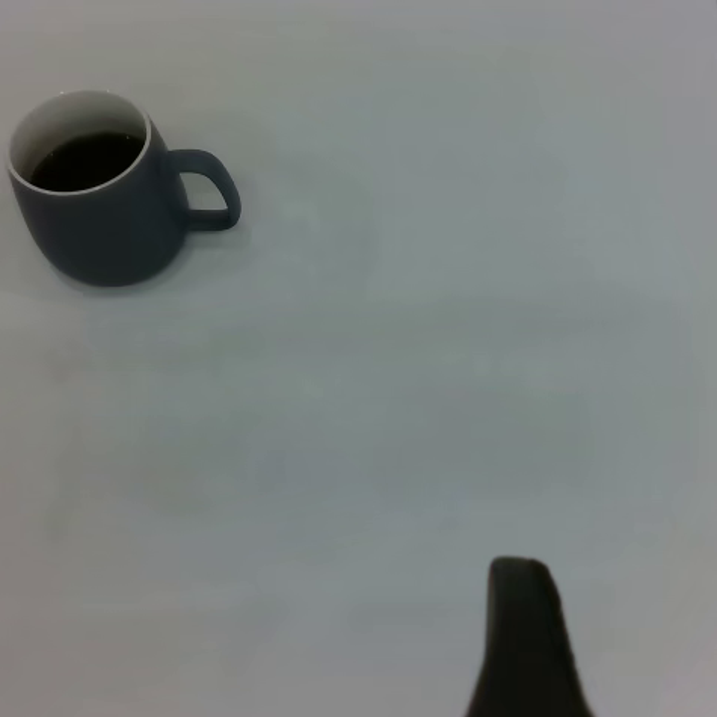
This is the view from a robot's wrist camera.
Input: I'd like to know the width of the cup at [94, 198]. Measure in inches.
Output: 3.7 inches.
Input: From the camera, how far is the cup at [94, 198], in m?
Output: 0.509 meters.
